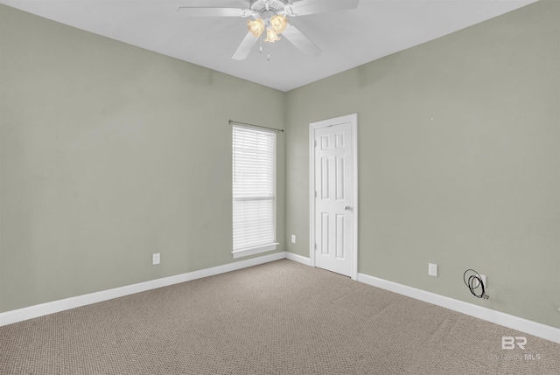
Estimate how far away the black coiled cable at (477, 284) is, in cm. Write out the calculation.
Edges: (466, 269), (486, 299)
Actual size ≈ 34.9 cm
Apparent size = √((486 − 466)² + (299 − 269)²) = 36 px
Focal length ≈ 280 px
Depth = focal length × actual size / apparent size = 280 × 34.9 / 36 = 271.4 cm
